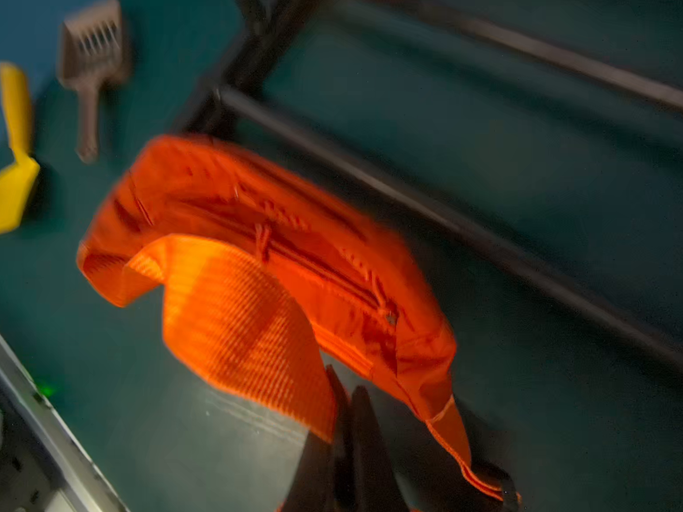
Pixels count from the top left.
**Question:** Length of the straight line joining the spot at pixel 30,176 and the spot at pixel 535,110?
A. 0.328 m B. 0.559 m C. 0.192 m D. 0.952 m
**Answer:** B.

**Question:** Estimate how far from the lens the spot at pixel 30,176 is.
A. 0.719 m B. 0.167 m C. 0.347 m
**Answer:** C.

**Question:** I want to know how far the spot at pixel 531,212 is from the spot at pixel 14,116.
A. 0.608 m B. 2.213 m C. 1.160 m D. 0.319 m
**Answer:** A.

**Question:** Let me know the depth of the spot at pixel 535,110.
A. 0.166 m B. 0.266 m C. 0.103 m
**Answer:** B.

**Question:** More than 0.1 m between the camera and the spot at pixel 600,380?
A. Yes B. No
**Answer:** A.

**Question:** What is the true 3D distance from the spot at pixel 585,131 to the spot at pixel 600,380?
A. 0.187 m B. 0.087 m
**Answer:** A.

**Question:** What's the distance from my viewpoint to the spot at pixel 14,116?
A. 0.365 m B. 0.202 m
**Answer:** A.

